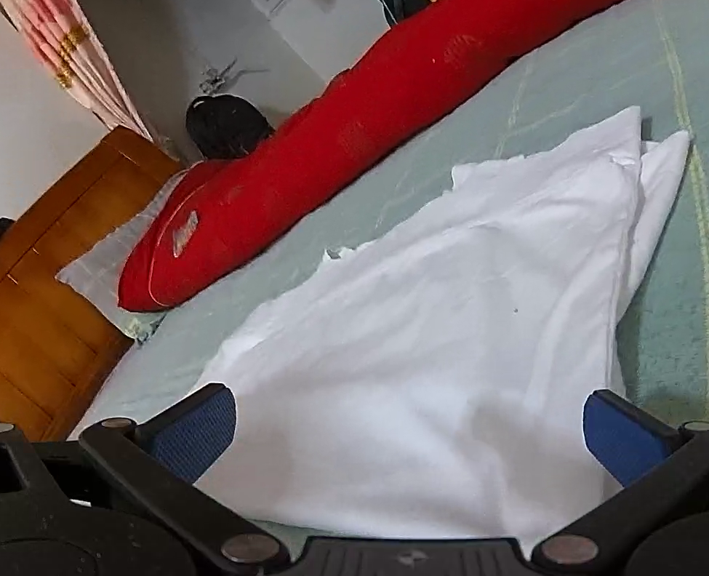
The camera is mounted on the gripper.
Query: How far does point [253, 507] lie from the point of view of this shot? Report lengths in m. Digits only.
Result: 0.295
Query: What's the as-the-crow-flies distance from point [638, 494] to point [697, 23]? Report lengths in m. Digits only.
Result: 0.389
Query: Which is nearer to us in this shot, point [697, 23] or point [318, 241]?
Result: point [697, 23]
